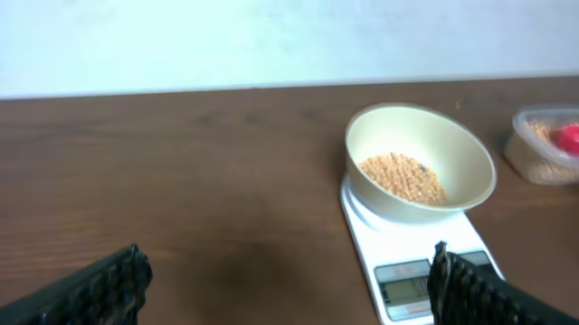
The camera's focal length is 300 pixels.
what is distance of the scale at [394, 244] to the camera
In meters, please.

About 0.339 meters from the camera.

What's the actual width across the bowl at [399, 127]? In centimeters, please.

Around 16.6 centimeters, I'd say.

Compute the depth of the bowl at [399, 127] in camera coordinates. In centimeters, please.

About 40.2 centimeters.

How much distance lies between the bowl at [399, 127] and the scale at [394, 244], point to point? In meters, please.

My estimate is 0.159 meters.

